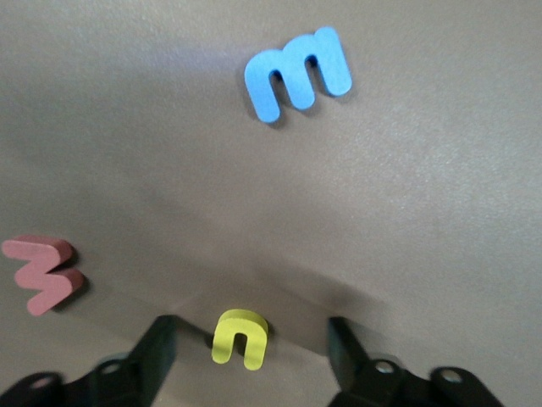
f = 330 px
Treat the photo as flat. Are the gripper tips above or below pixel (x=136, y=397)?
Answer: above
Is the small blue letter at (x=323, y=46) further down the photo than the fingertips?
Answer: no
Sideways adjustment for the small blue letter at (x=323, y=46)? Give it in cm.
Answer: right by 2.8
